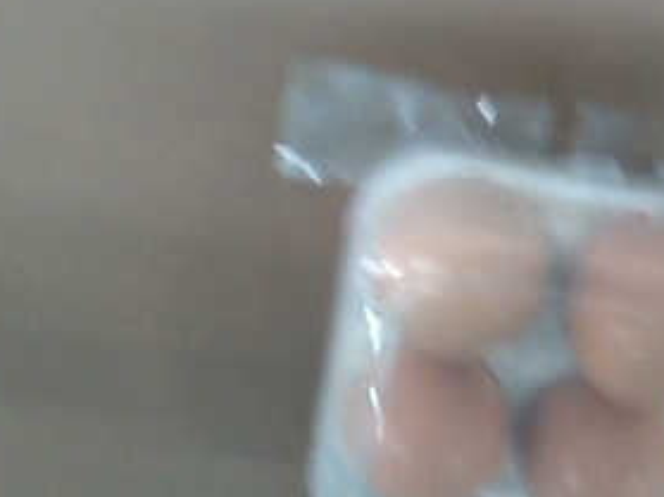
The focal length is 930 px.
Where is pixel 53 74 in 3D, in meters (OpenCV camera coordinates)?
(-0.069, -0.043, 0.247)

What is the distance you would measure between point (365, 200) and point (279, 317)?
2.43 inches

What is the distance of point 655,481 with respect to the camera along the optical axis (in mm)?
220

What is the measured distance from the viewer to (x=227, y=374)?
0.907ft

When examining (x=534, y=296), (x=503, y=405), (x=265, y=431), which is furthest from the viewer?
(x=265, y=431)

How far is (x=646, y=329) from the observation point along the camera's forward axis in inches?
7.85

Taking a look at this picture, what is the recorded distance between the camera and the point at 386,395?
22.4 cm

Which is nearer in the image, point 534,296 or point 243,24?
point 534,296

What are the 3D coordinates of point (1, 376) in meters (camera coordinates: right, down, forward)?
(-0.095, 0.038, 0.283)

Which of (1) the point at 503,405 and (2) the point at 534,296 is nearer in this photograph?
(2) the point at 534,296

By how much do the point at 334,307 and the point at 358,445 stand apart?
0.050 meters

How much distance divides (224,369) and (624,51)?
0.144 metres

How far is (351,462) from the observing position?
0.232 metres

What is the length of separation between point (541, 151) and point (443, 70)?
33 mm

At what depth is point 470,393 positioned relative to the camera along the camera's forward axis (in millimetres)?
224

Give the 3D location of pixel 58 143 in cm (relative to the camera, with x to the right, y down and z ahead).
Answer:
(-7.0, -2.7, 25.4)

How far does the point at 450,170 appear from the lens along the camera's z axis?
213mm

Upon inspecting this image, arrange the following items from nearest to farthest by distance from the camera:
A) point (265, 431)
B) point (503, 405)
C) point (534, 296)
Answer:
point (534, 296) < point (503, 405) < point (265, 431)

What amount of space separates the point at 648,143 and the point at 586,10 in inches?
1.53

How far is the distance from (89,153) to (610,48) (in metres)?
0.138

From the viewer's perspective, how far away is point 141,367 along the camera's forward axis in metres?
0.278

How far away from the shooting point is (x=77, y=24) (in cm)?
24.1
